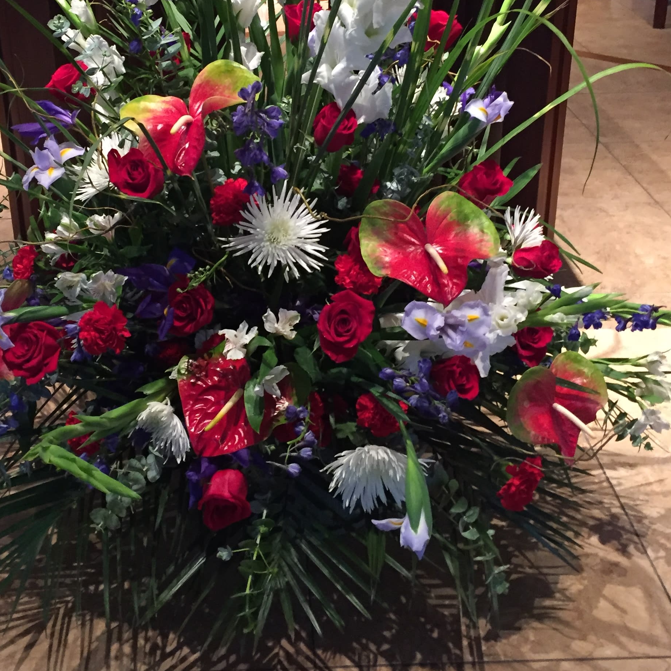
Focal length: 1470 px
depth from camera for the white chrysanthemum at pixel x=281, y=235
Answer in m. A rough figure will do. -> Maybe 1.3 meters.
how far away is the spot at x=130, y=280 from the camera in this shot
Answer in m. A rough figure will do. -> Maybe 1.4 meters.
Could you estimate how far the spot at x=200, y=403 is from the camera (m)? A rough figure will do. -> 1.3 meters, roughly.
